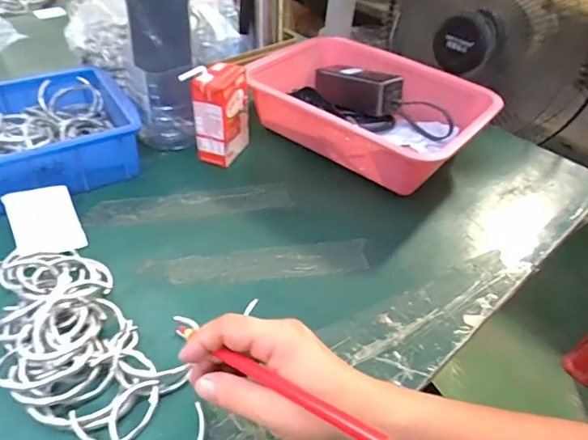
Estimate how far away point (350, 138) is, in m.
0.578
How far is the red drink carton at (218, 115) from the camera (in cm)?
56.2
